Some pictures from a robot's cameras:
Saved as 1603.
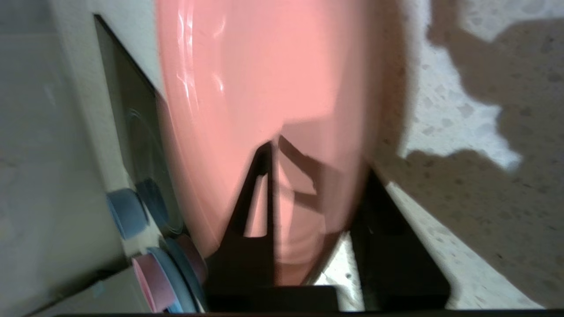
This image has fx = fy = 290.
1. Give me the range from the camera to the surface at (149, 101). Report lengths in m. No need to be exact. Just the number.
0.36
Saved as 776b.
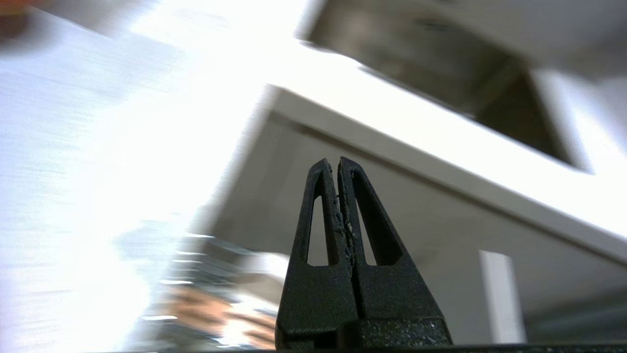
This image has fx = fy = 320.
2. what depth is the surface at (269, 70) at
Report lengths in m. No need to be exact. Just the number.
0.38
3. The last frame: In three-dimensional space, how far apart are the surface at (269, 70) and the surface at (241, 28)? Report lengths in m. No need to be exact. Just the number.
0.08
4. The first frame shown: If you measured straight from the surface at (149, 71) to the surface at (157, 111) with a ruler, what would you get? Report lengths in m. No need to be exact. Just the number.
0.05
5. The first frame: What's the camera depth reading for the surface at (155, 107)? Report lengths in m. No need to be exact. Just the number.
0.35
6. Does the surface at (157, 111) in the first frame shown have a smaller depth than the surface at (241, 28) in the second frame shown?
Yes.
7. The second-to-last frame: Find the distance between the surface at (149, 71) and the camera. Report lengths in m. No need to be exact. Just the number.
0.33
